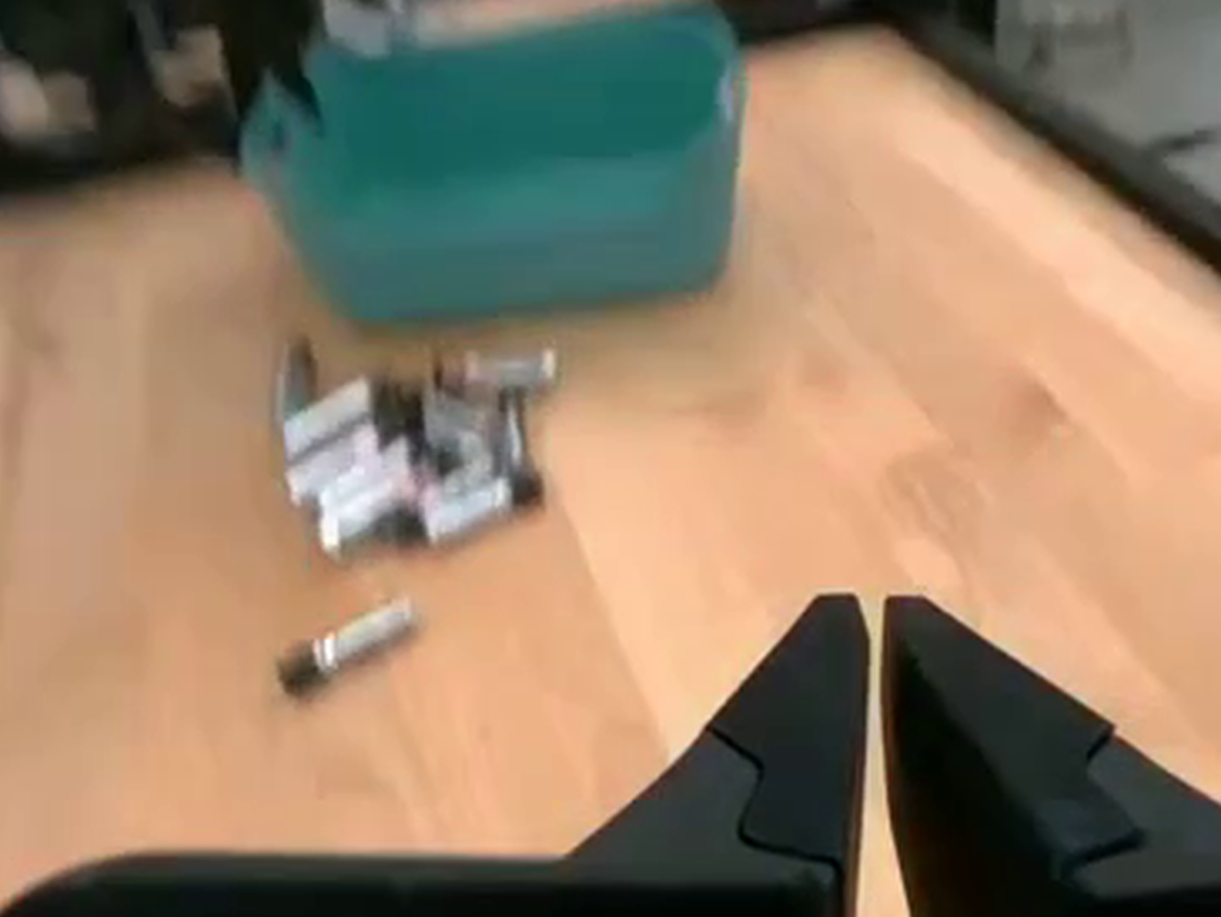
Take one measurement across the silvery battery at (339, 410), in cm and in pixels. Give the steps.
Real span ≈ 3.7 cm
Endpoints: (286, 440), (374, 391)
Span in the image = √((374 − 286)² + (440 − 391)²) = 101 px
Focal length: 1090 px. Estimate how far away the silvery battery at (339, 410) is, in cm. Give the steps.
Depth = focal length × real span ÷ span in the image = 1090 × 3.7 ÷ 101 = 39.9 cm
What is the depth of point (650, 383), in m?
0.43
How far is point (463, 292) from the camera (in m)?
0.47
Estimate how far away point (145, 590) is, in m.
0.36
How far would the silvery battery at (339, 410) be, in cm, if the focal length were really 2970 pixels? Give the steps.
Depth = focal length × real span ÷ span in the image = 2970 × 3.7 ÷ 101 = 108.8 cm
